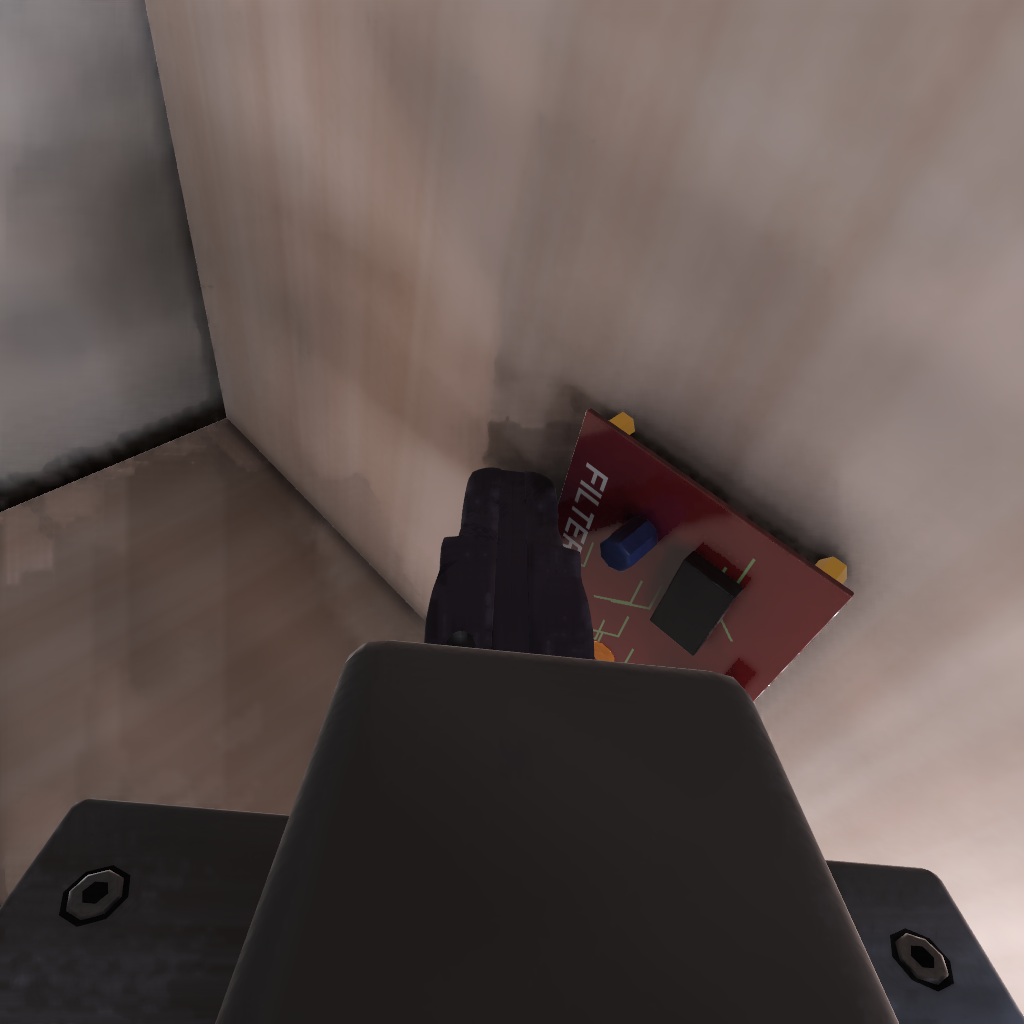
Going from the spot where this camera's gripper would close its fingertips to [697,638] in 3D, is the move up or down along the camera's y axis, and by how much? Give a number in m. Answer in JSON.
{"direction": "down", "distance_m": 0.030}

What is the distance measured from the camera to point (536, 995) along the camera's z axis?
2.9cm

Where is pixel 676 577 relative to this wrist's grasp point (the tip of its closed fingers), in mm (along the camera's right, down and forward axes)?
(34, 16, -35)

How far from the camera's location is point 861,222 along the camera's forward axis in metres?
0.093

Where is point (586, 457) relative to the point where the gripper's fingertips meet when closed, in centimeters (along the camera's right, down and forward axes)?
(1.7, -0.9, -2.7)

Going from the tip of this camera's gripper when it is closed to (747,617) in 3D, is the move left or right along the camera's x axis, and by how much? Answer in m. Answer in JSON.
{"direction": "right", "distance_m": 0.047}

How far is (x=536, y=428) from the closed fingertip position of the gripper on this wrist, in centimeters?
2.0

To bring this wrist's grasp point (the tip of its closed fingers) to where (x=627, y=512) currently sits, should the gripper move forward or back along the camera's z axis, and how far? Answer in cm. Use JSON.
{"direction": "back", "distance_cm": 2.8}

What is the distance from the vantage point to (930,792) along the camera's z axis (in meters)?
0.132

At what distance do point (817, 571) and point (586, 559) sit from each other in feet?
0.184

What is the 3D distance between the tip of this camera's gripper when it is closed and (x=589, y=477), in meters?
0.031

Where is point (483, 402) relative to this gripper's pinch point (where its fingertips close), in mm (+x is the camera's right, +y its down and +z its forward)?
(-7, -26, 5)

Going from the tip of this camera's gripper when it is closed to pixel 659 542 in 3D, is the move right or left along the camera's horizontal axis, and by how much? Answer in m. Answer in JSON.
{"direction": "right", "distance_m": 0.032}

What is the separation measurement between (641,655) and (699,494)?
0.053 meters

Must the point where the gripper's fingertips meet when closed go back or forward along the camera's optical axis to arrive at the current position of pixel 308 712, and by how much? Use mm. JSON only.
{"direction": "forward", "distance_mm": 69}

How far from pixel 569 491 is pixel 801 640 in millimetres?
57

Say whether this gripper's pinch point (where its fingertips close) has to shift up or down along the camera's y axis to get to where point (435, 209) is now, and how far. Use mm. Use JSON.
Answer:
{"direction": "up", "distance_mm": 67}

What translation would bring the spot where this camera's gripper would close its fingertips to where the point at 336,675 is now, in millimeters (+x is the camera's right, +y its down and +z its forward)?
(-66, 65, 80)

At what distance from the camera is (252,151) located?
193 mm

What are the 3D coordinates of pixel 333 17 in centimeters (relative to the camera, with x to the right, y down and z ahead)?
(-3.9, -10.9, 14.5)
